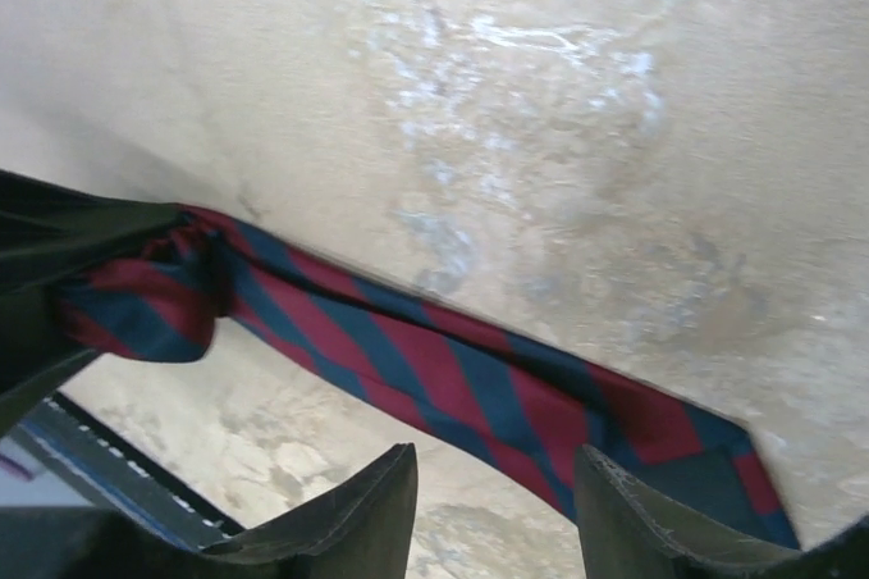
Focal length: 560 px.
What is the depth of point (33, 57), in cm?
23.4
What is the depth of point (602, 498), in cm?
10.0
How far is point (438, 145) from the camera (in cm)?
16.6
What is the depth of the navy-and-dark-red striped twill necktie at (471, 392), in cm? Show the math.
Actual span ≈ 24.7 cm
Edge pixels: (107, 262), (779, 503)
Apparent span = √((779 − 107)² + (503 − 262)²) = 714 px
Depth = focal length × actual span ÷ apparent span = 560 × 24.7 ÷ 714 = 19.4 cm
